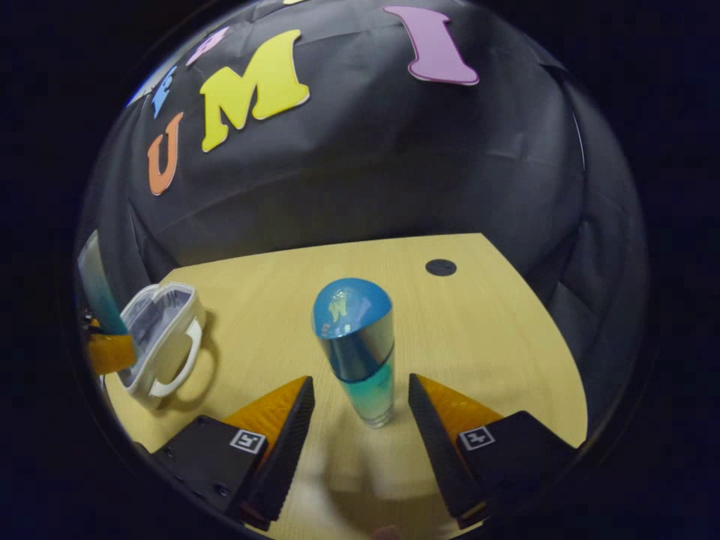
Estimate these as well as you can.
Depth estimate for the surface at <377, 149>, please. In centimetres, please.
51.3 centimetres.
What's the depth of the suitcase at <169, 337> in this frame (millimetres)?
275 millimetres.
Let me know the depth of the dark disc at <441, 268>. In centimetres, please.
44.6 centimetres.
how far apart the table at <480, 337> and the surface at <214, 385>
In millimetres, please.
373 millimetres.
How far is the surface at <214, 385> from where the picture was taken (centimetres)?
26.5 centimetres.
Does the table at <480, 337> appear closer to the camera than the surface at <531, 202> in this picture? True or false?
True.
